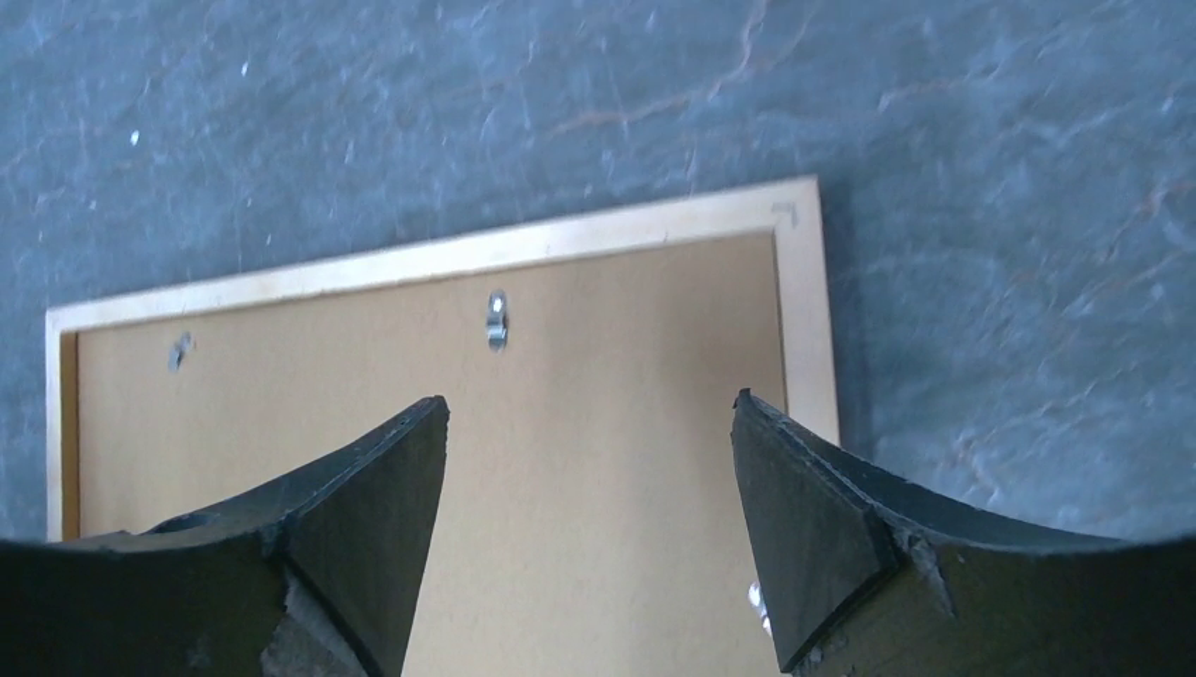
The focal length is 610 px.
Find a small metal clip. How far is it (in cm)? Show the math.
Location: (495, 306)
Edges: (497, 291), (497, 350)
Size in the image = 350 − 291 = 59 px
True size ≈ 2.5 cm
Distance = focal length × true size ÷ size in the image = 610 × 2.5 ÷ 59 = 25.8 cm
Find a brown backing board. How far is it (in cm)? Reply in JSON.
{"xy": [591, 574], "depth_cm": 24.0}
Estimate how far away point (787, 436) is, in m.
0.11
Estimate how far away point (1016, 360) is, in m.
0.19
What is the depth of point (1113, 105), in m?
0.18
